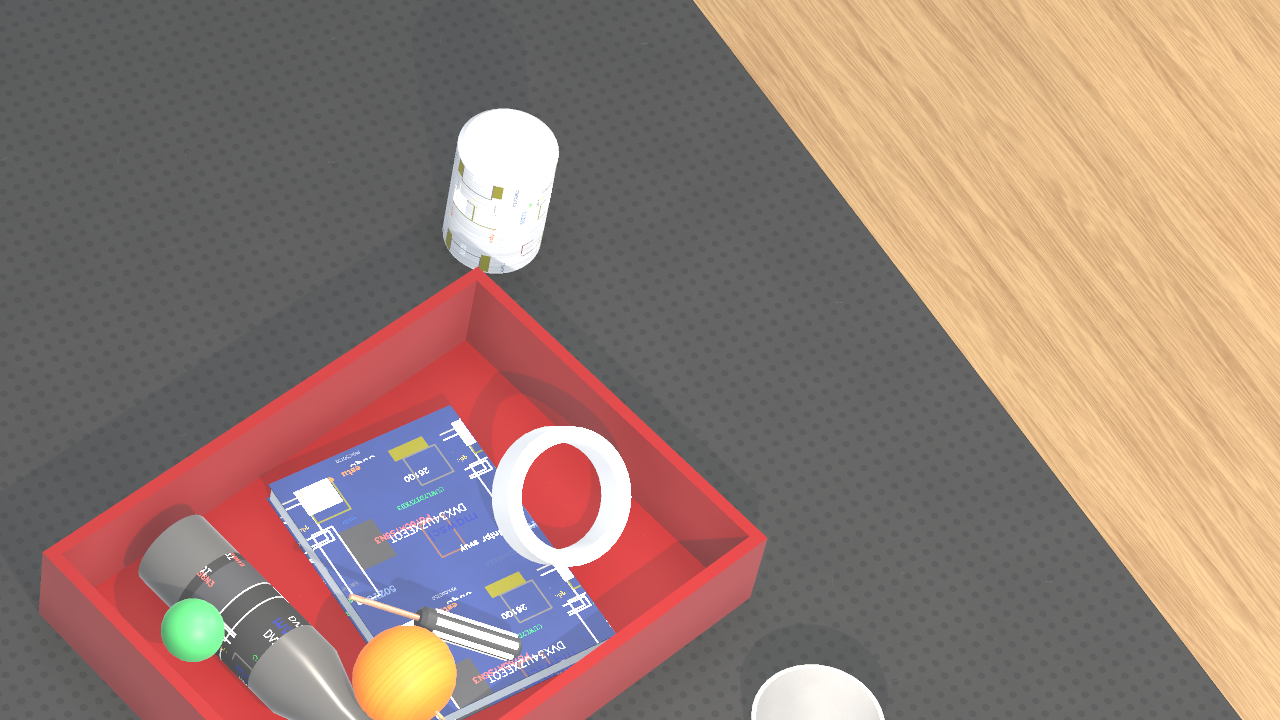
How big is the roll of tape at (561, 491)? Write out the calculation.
True span ≈ 9.7 cm
Opposite edges: (561, 426), (561, 565)
Span in the image = 565 − 426 = 139 px
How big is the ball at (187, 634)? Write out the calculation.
True span ≈ 4.2 cm
Opposite edges: (170, 652), (215, 608)
Span in the image = √((215 − 170)² + (652 − 608)²) = 63 px
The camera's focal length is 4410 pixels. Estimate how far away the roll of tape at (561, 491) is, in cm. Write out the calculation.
Depth = focal length × true span ÷ span in the image = 4410 × 9.7 ÷ 139 = 307.7 cm
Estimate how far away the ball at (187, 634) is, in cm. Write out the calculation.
Depth = focal length × true span ÷ span in the image = 4410 × 4.2 ÷ 63 = 294.0 cm
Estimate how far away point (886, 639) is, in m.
3.123
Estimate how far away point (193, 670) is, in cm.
302.2
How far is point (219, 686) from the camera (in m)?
3.017
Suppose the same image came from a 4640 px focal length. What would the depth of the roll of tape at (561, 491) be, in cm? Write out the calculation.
Depth = focal length × true span ÷ span in the image = 4640 × 9.7 ÷ 139 = 323.8 cm
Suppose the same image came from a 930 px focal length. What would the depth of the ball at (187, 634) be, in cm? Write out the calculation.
Depth = focal length × true span ÷ span in the image = 930 × 4.2 ÷ 63 = 62.0 cm
